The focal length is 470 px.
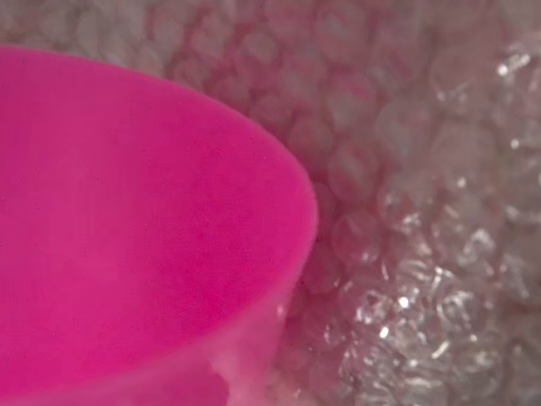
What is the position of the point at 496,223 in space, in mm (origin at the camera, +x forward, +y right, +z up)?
(69, 34, -3)

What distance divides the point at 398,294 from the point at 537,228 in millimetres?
25

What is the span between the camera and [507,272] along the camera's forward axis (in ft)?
0.227

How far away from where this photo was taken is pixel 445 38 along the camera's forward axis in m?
0.068

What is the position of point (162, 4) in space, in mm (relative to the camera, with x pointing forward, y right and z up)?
(94, -20, 34)

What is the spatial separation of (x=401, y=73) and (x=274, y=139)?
25mm

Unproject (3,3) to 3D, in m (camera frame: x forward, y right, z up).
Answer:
(0.120, -0.062, 0.042)

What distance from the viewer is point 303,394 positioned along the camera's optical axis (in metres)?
0.099

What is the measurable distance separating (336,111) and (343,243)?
2.2 centimetres

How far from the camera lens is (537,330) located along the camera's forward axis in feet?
0.224

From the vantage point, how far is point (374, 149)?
76 mm

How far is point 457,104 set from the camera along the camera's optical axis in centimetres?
6.8

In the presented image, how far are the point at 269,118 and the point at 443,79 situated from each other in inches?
1.23

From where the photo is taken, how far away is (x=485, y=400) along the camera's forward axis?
0.247 feet

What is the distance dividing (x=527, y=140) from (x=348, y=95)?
0.028 m

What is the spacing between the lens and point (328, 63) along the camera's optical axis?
79mm

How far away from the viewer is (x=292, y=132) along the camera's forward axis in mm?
85

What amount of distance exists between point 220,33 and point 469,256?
0.184 ft
